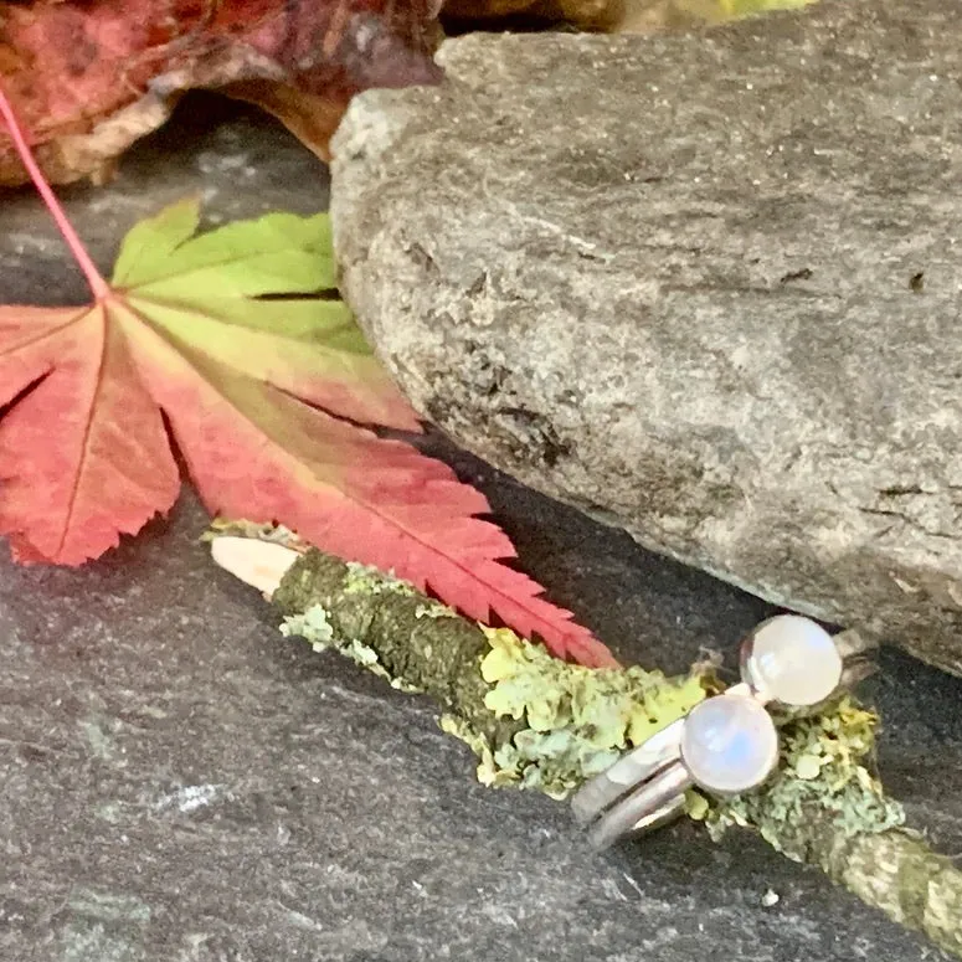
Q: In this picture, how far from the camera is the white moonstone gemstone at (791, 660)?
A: 11.5 centimetres
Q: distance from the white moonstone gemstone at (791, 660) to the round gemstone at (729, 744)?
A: 0.6 centimetres
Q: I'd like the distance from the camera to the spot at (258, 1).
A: 13.9 centimetres
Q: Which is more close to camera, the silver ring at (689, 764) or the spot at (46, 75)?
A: the silver ring at (689, 764)
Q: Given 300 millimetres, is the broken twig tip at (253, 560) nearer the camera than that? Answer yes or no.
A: yes
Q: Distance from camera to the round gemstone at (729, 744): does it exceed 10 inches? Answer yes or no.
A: no
